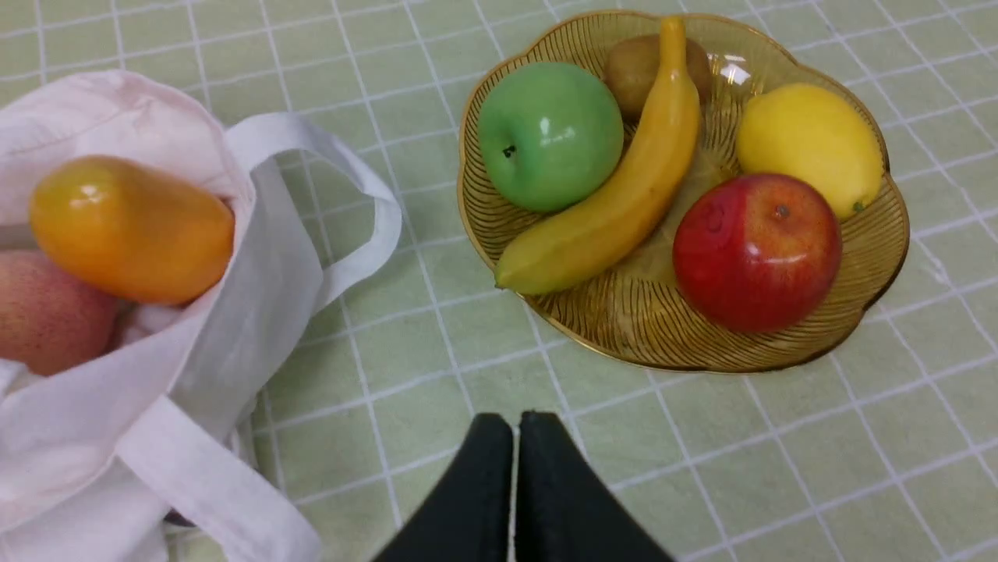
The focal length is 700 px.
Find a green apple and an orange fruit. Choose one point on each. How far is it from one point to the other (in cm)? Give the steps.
Green apple: pixel (550, 136), depth ≈ 36.0 cm
Orange fruit: pixel (128, 229), depth ≈ 28.5 cm
Gap in the image plane ≈ 18.3 cm
Depth gap = 36.0 − 28.5 = 7.5 cm
Straight-line distance = √(gap in the image plane² + depth gap²) = √(18.3² + 7.5²) = 19.8 cm
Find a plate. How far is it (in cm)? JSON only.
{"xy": [702, 361], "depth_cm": 36.2}
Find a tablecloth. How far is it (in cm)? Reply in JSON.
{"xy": [437, 336], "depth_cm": 37.8}
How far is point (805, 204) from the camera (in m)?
0.344
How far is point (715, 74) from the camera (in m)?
0.458
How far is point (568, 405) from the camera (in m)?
0.364
